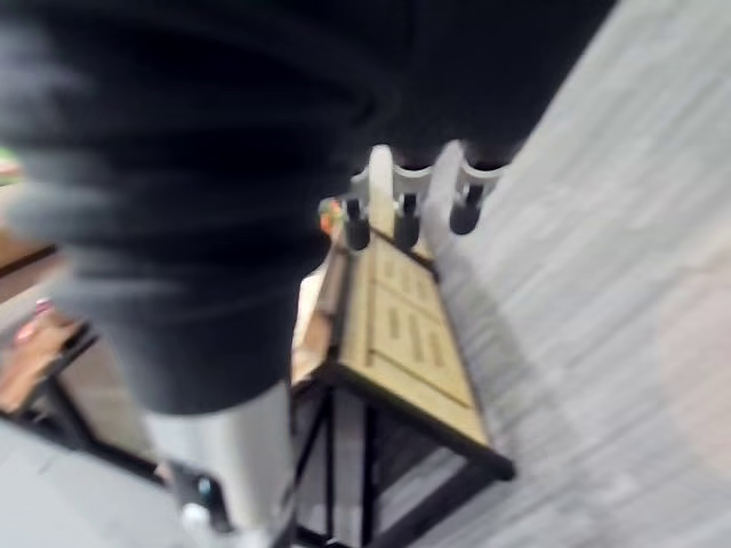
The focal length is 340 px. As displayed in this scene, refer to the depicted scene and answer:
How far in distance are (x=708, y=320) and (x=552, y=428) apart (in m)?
0.385

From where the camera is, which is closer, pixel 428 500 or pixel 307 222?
pixel 307 222

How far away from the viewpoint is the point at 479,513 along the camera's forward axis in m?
0.907

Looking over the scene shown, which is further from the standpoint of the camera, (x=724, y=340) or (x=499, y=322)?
(x=499, y=322)

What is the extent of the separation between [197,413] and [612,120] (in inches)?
52.03

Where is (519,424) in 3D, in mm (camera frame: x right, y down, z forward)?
(427, 359, 906)

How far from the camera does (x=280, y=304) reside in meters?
0.071

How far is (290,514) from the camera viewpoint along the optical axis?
4.27 inches

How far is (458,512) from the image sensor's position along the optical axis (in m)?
0.976

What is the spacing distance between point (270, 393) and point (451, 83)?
2.94 inches

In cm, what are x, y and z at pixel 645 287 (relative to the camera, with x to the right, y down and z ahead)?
(63.3, -0.1, 75.1)

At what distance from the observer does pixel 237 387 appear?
2.89 inches

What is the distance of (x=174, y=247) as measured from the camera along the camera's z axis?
0.183 ft

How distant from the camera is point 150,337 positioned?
2.52 inches

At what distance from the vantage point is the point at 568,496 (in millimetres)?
730

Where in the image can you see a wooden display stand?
(411, 343)

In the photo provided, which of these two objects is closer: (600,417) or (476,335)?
(600,417)
